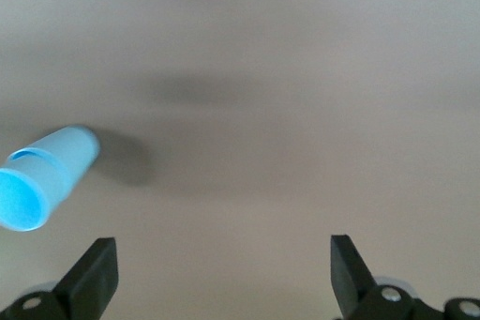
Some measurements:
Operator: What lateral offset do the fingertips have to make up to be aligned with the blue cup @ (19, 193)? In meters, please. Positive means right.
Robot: -0.233
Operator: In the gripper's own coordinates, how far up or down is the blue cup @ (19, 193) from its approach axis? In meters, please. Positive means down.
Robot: 0.056
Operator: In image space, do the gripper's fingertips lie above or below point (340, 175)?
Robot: Below
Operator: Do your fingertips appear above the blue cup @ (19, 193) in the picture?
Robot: Nope
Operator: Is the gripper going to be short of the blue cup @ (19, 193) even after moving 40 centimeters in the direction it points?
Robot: Nope
